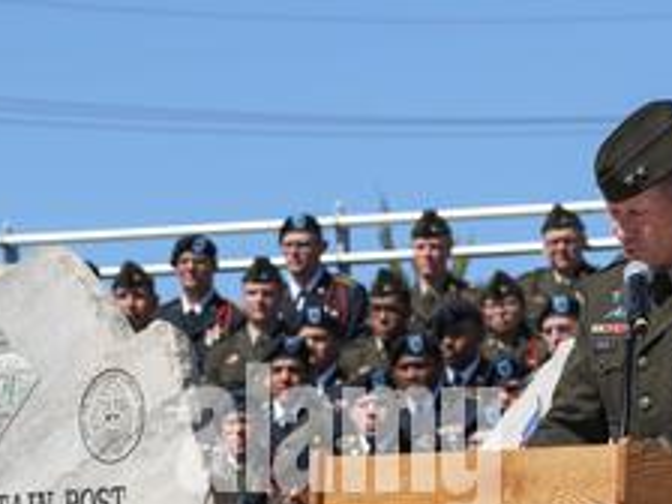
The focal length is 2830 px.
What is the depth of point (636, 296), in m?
5.613
